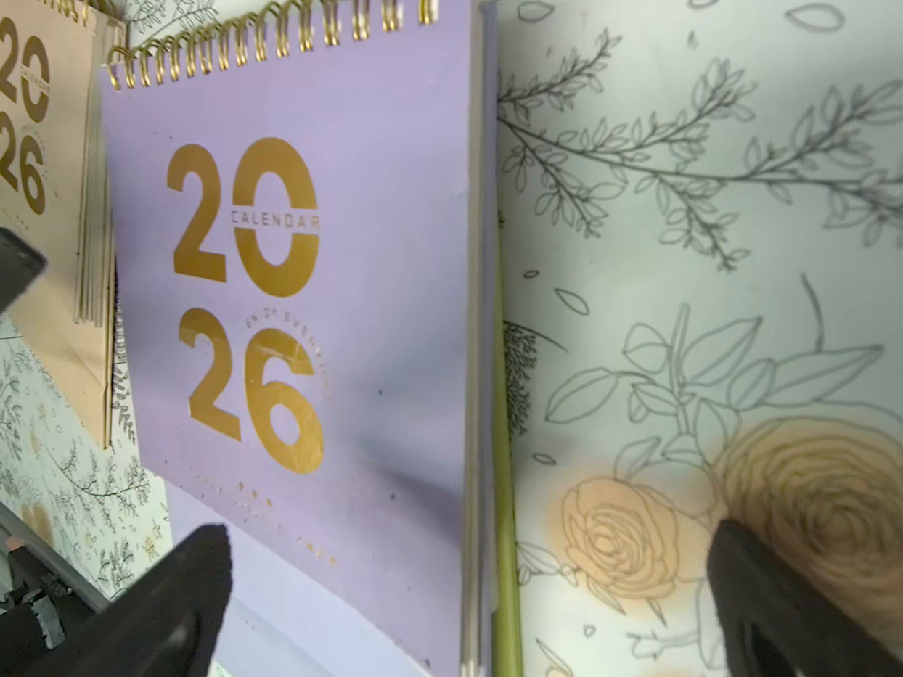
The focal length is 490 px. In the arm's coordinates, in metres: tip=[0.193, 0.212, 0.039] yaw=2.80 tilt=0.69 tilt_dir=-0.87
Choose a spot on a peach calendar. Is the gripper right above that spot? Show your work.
Peach calendar: at (36, 173)
Where the gripper would land: (491, 523)
Offset right in the image ≈ -0.267 m
Offset up in the image ≈ 0.074 m
Image right, in the arm's axes = (cos(yaw), sin(yaw)) = (cos(2.80), sin(2.80)) = (-0.942, 0.335)
Image up, in the arm's axes = (-sin(yaw), cos(yaw)) = (-0.335, -0.942)
Move = offset right × image right + offset up × image up = -0.267 × (-0.942, 0.335) + 0.074 × (-0.335, -0.942) = (0.227, -0.159) m
New position = tip + move = (0.193, 0.212) + (0.227, -0.159) = (0.420, 0.053) m
Length of the move = √(0.227² + (-0.159)²) = 0.277 m
Lined up (within 0.02 m)? 0.277 ≥ 0.02, so no
